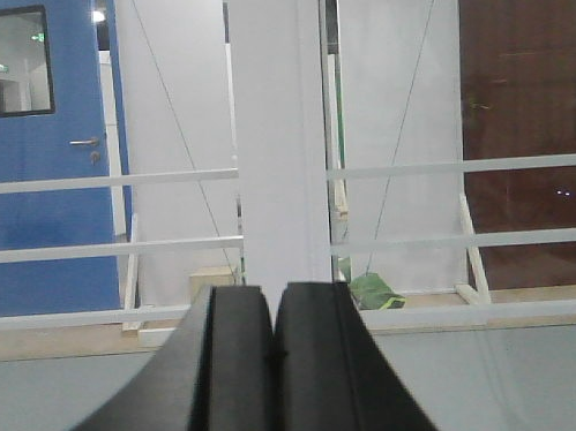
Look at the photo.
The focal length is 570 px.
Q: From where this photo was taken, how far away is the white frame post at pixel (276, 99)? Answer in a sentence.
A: Measured from the camera, the white frame post at pixel (276, 99) is 48.9 centimetres away.
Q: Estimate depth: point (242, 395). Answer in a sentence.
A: Point (242, 395) is at a depth of 8.1 centimetres.
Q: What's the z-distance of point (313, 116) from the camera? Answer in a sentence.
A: In camera coordinates, point (313, 116) has a depth of 52.8 centimetres.
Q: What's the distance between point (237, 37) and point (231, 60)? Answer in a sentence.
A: The actual distance between point (237, 37) and point (231, 60) is close to 2.2 centimetres.
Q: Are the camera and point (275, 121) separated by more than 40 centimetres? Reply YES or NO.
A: YES
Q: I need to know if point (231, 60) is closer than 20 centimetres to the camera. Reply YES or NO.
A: NO
